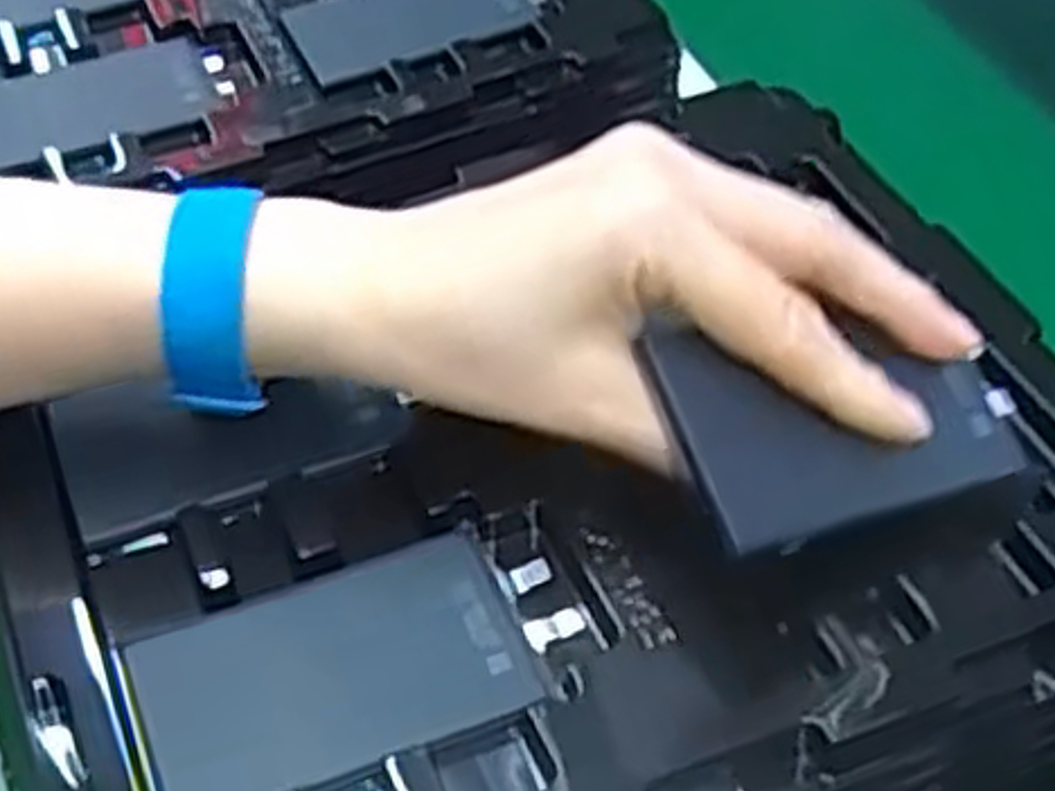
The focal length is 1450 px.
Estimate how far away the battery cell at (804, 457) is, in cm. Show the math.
Opposite edges: (673, 439), (1020, 439)
Actual size ≈ 8.2 cm
Size in the image = 1020 − 673 = 347 px
Distance = focal length × actual size / size in the image = 1450 × 8.2 / 347 = 34.3 cm
